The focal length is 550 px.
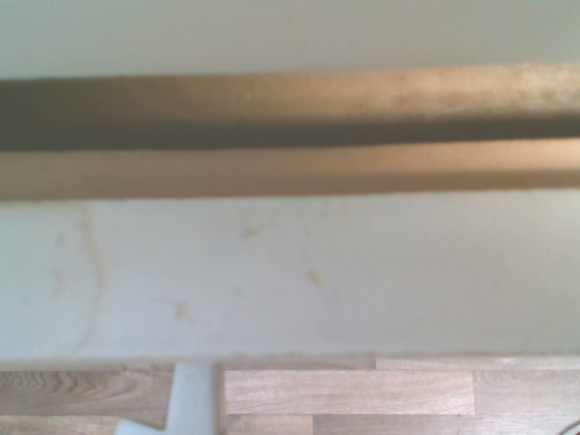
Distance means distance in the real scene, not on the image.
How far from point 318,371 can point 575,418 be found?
1.302 feet

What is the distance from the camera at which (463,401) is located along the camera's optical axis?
85.4 centimetres

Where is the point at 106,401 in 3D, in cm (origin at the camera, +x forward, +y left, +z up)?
(86.5, 28.6, -28.5)

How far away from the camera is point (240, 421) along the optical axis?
85.5cm

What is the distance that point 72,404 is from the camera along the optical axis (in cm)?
86.5

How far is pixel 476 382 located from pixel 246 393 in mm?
358

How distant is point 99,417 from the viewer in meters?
0.860

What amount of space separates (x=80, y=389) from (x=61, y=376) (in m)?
0.037

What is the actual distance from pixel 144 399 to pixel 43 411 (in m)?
0.159

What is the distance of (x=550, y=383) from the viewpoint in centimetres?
85.7

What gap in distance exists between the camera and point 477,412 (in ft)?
2.790

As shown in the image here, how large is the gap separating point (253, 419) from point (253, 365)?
0.260ft

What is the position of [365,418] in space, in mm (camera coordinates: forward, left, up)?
(852, -117, -308)

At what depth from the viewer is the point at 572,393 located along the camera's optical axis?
0.853m

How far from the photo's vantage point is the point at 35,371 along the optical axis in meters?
0.877

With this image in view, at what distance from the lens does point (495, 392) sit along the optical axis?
0.856 meters

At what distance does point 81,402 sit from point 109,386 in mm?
49

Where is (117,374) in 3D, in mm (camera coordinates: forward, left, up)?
(873, 272, -246)
